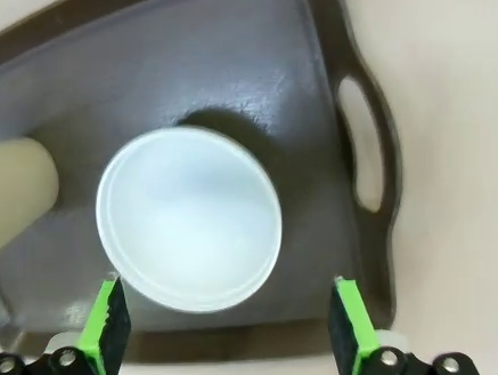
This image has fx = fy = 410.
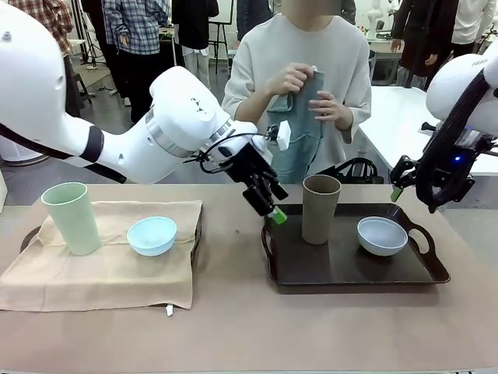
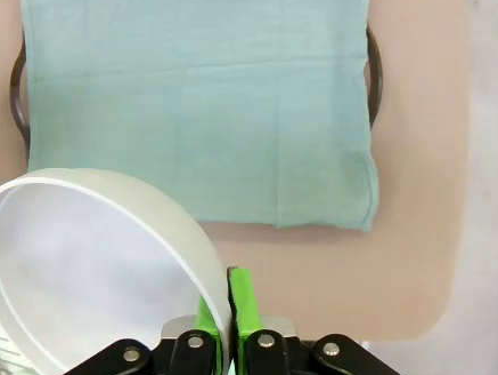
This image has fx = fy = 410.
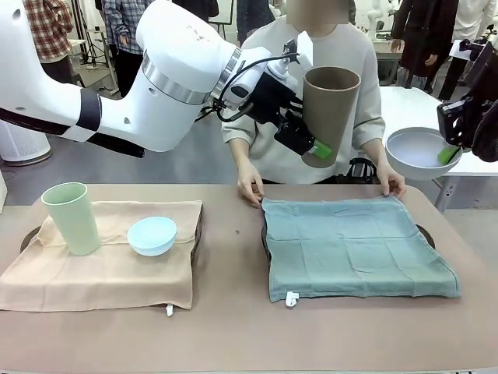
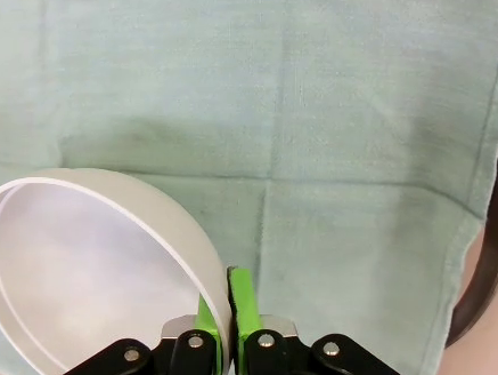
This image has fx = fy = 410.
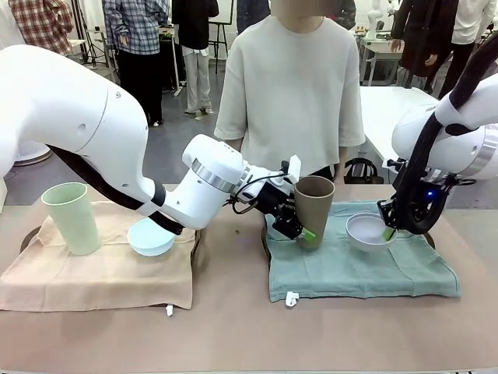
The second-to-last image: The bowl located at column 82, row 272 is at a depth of 17 cm.
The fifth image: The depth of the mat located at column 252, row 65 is 16 cm.
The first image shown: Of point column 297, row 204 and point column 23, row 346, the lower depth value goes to point column 297, row 204.
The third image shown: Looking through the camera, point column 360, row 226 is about 44 cm away.
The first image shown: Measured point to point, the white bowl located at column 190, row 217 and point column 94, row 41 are 14 cm apart.
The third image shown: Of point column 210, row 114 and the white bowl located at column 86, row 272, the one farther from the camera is point column 210, row 114.
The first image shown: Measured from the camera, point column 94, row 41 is 27 cm away.
